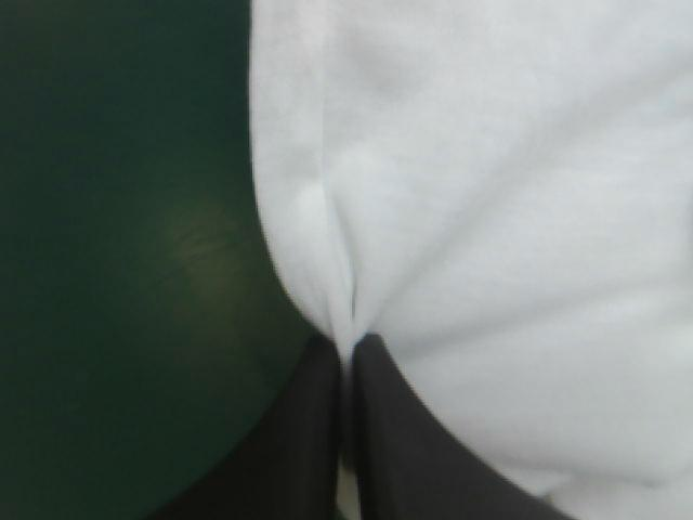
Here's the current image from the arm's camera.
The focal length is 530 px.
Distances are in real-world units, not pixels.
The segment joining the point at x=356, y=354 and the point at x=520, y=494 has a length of five centimetres.
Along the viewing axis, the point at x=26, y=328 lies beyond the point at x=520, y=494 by ten centimetres.
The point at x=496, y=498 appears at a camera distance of six centimetres.
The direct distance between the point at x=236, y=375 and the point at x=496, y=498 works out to eleven centimetres.
